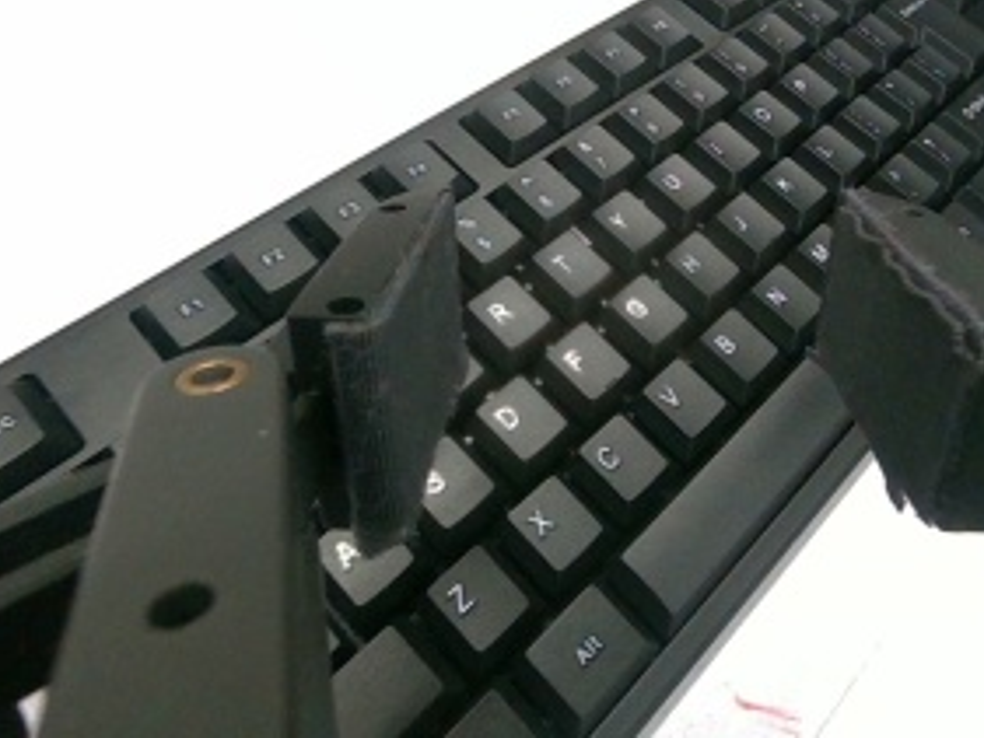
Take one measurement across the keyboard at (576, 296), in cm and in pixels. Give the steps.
Physical span ≈ 13.4 cm
Edge pixels: (464, 98), (748, 601)
Span in the image = √((748 − 464)² + (601 − 98)²) = 578 px
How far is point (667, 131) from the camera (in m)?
0.193
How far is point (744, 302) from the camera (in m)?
0.175
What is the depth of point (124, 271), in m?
0.172
